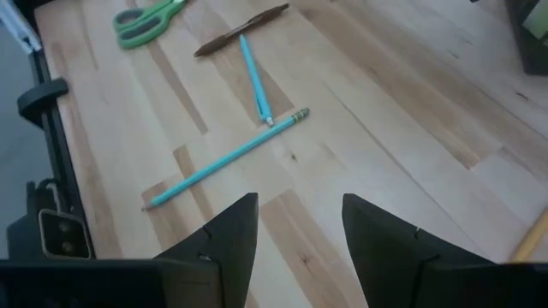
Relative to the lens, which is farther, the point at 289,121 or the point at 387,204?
the point at 289,121

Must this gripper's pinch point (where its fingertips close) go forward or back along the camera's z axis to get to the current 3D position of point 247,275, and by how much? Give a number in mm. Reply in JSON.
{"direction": "back", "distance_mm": 22}

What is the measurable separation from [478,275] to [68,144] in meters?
0.374

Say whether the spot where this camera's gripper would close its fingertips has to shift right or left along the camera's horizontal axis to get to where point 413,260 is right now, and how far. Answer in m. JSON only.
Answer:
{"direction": "right", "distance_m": 0.020}

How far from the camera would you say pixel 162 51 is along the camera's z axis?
0.360 meters

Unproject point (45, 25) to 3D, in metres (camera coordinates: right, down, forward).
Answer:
(-0.348, -0.198, 0.418)

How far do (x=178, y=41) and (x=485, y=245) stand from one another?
1.301 feet

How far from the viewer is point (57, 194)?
0.896ft

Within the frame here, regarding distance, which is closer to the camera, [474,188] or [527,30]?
[474,188]

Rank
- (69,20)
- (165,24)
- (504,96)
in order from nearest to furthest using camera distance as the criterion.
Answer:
(504,96)
(165,24)
(69,20)

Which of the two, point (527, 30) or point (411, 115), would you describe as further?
point (527, 30)

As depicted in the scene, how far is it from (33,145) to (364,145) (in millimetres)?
363

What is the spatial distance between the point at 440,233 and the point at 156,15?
42.4cm

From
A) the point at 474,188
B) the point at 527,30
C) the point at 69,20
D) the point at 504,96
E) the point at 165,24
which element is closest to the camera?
the point at 474,188

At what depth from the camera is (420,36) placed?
0.324m

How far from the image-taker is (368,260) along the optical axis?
83mm

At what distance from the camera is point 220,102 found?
12.24 inches

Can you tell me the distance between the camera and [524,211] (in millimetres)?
224

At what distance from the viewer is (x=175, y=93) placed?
32.4cm

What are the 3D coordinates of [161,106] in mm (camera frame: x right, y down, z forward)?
(-130, -57, 318)

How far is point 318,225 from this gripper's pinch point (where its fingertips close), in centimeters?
13.7

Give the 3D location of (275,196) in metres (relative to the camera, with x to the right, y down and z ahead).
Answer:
(0.000, 0.037, 0.254)

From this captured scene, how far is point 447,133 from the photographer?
263 mm

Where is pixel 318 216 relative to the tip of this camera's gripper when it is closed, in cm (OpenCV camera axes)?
(2.7, 3.4, 13.2)

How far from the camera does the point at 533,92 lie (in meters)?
0.273

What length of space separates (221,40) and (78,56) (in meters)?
0.203

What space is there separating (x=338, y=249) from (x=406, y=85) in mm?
187
